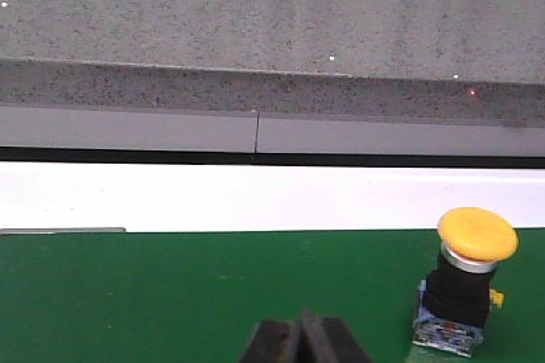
Width across the yellow button, please. Approx. 3.9 centimetres
